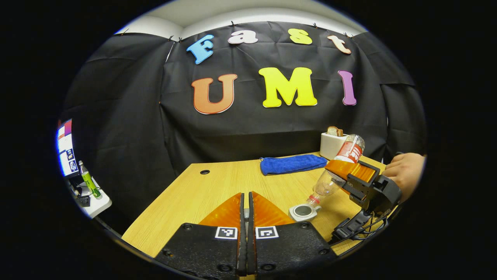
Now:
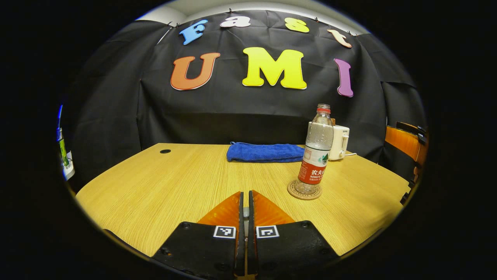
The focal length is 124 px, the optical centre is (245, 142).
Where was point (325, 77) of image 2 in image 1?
[332, 90]
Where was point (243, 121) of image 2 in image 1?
[268, 139]
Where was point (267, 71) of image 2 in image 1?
[283, 91]
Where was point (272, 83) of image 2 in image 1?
[288, 103]
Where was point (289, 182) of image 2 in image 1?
[313, 187]
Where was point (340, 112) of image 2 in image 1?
[346, 119]
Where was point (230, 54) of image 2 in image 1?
[247, 75]
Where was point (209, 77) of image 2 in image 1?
[231, 100]
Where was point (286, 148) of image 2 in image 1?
[306, 159]
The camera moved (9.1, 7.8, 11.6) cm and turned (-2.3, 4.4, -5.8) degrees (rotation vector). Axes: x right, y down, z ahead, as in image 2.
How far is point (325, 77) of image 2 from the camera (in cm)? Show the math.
In image 1: (332, 90)
Lens distortion: too large to triangulate
Depth ≈ 51.0 cm
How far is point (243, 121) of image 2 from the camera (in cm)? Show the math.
In image 1: (268, 139)
Lens distortion: small
Without the rotation = (268, 139) rotated by (2.3, -4.4, 5.8) degrees = (259, 136)
Disparity in x = 259 − 243 = 16 px
Pixels from centre = 259 − 245 = 14 px
Depth = (focal length × move right − pixels from centre × move ahead) ÷ disparity = (124 × 9.1 − 14 × 11.6) ÷ 16 = (1128.4 − 162.4) ÷ 16 = 966 ÷ 16 = 60.4 cm
